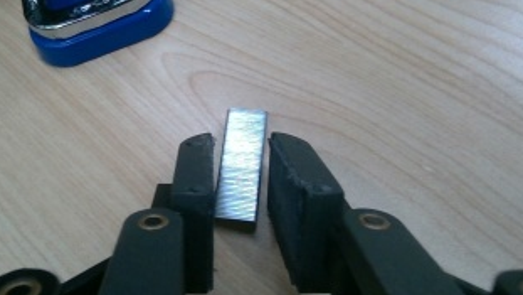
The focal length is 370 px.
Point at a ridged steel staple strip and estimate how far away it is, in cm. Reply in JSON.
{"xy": [241, 166], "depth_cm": 9.7}
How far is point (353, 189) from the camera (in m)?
0.110
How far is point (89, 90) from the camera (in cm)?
13.9
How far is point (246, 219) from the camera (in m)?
0.096
